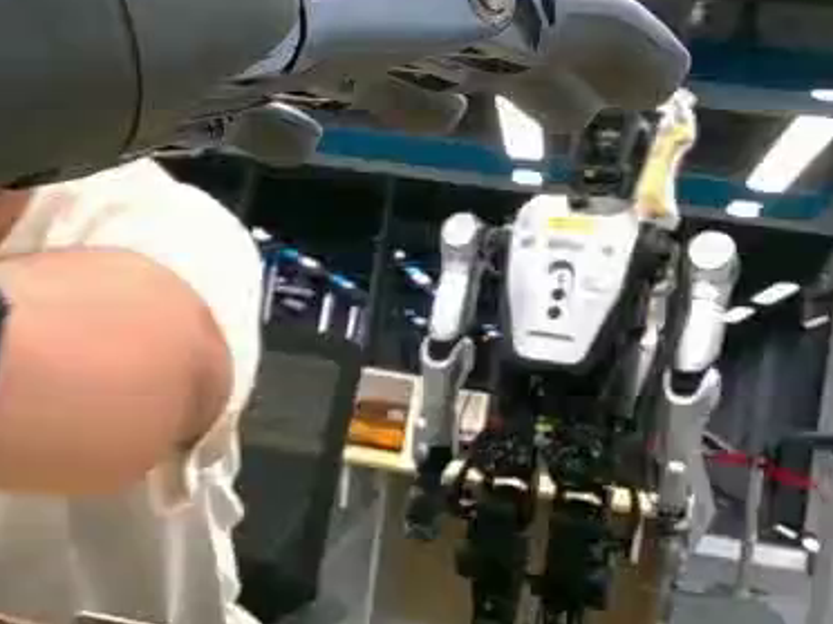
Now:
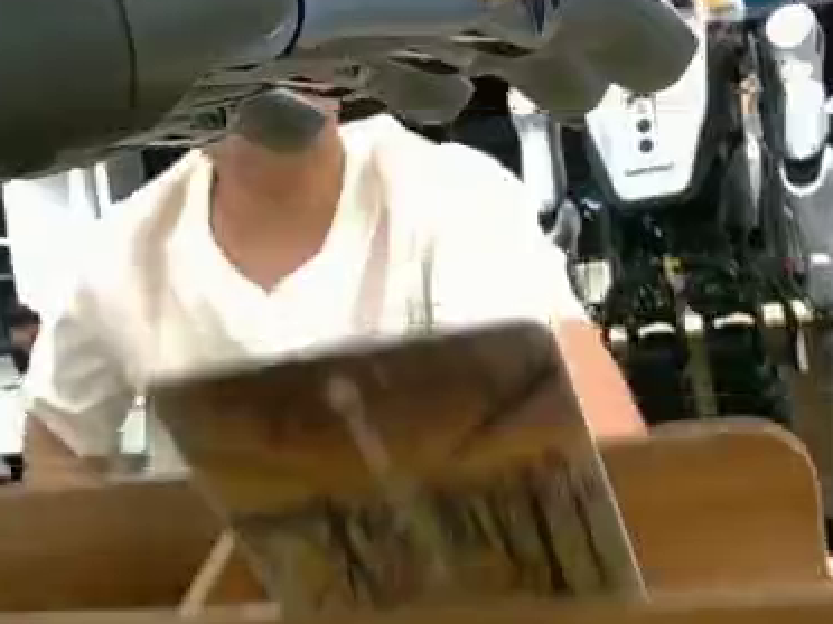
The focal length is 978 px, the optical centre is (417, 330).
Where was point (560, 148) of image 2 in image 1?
[477, 289]
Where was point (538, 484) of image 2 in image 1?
out of view
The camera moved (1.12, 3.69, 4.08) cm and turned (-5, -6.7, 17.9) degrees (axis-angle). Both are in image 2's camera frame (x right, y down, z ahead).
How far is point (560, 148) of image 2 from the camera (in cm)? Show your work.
In image 1: (477, 289)
Lens distortion: small
With the camera's turn undone = (477, 289) rotated by (5, 6.7, -17.9) degrees = (563, 168)
Shift in y = 168 - 148 = 20 px
Pixels from centre = 168 - 330 = -162 px
Depth = (focal length * move down - pixels from centre * move ahead) / shift = (978 * 3.69 - (-162) * 4.08) / 20 = (3608.82 - (-660.96)) / 20 = 4269.78 / 20 = 213.5 cm
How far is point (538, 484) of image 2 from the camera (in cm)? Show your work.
In image 1: out of view, so can't triangulate
Estimated depth ~ 11.9 cm
